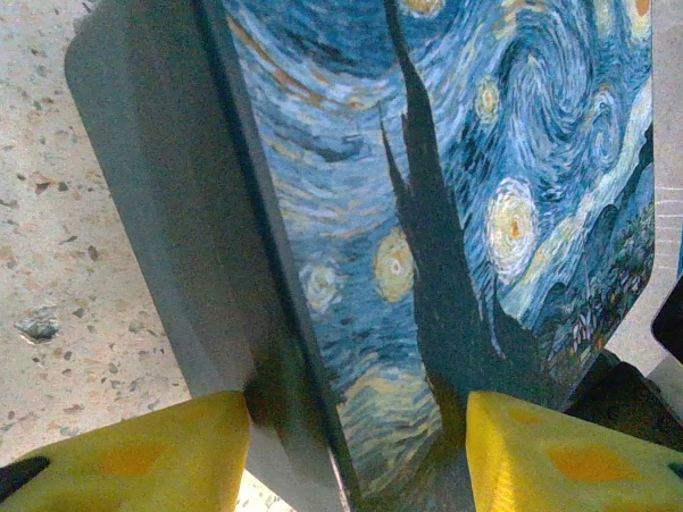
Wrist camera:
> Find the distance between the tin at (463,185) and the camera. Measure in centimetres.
I'd say 8.3 cm.
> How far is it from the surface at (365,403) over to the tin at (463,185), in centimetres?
The distance is about 4.4 cm.
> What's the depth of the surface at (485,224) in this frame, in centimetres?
I'd say 9.0 cm.
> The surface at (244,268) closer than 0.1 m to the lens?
yes
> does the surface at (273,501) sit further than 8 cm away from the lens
yes
